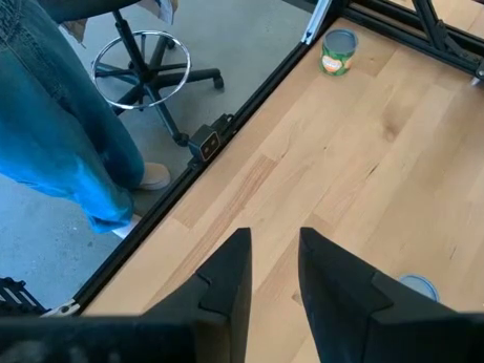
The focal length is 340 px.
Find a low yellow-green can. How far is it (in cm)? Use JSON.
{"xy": [339, 41], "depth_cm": 62.3}
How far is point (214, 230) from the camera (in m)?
0.549
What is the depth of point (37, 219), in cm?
142.5
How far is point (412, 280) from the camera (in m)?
0.468
